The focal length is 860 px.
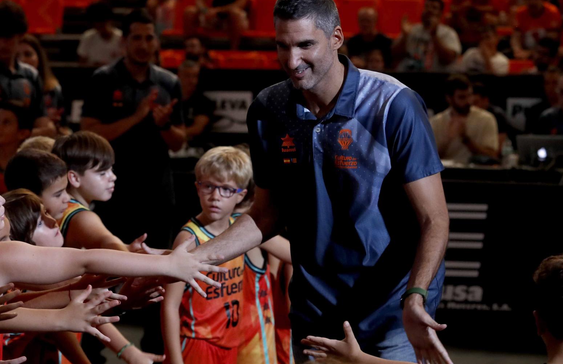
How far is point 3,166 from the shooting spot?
5733 millimetres

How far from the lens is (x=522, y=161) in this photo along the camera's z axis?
754cm

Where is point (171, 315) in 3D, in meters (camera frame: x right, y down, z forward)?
(-0.51, 0.62, 3.99)

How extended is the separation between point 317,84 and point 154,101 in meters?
3.45

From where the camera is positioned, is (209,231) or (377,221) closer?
(377,221)

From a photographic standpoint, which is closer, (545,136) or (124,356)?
(124,356)

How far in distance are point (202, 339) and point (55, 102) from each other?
3.42 m

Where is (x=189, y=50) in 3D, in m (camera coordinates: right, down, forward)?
(-1.06, -1.51, 9.95)

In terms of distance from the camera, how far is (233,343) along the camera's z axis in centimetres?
430

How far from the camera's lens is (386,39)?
10621mm

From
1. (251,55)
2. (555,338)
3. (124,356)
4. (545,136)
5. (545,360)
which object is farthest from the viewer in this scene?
(251,55)

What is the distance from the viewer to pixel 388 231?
297 cm

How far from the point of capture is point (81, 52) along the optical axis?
11.6 meters

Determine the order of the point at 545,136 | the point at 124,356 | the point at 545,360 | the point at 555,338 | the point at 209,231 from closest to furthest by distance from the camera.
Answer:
the point at 555,338 → the point at 124,356 → the point at 209,231 → the point at 545,360 → the point at 545,136

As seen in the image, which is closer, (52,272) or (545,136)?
(52,272)

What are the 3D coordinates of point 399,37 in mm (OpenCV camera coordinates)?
(1471, -1792, 10738)

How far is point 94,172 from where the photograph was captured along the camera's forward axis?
4376 millimetres

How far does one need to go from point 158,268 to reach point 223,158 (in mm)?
1475

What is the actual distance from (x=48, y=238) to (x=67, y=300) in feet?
2.12

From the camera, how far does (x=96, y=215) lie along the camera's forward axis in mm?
4190

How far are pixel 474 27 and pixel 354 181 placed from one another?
8660 millimetres

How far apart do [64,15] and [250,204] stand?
1052 centimetres

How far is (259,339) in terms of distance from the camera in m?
4.56
